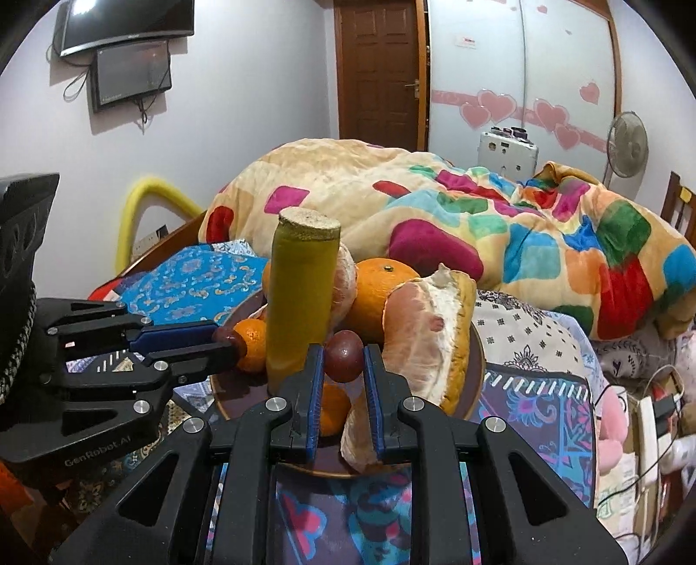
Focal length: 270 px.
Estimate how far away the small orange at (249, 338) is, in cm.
17.8
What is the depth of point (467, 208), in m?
0.522
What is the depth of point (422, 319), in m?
0.129
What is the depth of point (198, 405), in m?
0.163
